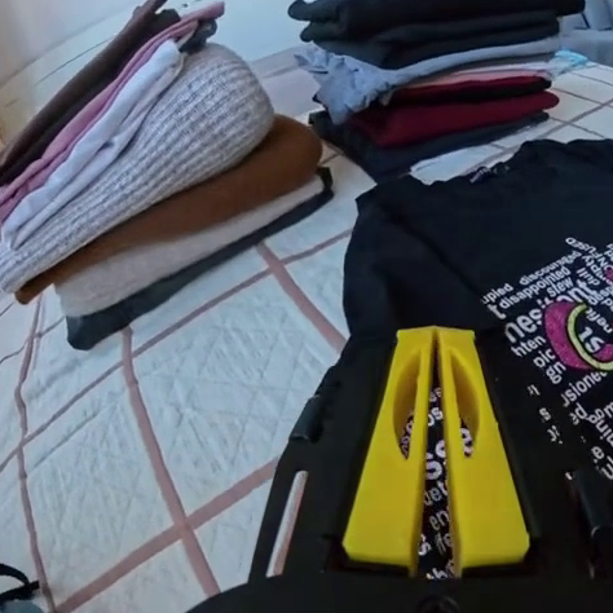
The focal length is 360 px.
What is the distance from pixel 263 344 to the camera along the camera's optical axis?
1.142 feet

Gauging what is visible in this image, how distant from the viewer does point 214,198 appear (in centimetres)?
40.0

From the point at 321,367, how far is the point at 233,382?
0.084m

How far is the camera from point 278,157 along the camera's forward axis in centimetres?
41.1

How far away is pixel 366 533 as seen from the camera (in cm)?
6.2

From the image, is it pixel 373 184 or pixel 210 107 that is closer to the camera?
pixel 210 107

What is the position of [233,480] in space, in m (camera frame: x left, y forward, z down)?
(0.063, 0.267, 0.131)

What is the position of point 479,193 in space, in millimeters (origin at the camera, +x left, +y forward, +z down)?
(-195, 384, -139)

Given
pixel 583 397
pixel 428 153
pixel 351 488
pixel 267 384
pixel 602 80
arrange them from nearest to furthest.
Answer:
pixel 351 488, pixel 583 397, pixel 267 384, pixel 428 153, pixel 602 80

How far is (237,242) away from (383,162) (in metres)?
0.224

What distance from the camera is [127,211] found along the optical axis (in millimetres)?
355

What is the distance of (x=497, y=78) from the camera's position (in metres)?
0.417

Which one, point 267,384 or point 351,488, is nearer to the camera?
point 351,488

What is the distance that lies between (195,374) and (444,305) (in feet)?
0.791

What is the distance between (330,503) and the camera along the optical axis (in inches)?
2.70

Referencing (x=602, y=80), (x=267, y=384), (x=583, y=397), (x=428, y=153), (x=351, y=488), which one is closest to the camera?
(x=351, y=488)

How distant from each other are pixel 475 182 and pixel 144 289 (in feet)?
1.372

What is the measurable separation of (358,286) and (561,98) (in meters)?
0.689

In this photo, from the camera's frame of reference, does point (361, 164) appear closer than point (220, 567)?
No

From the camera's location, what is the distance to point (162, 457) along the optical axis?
30.3 cm

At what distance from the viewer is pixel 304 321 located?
0.351 meters

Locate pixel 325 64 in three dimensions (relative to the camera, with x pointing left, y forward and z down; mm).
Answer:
(-4, 504, -374)

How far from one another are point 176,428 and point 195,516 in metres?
0.084
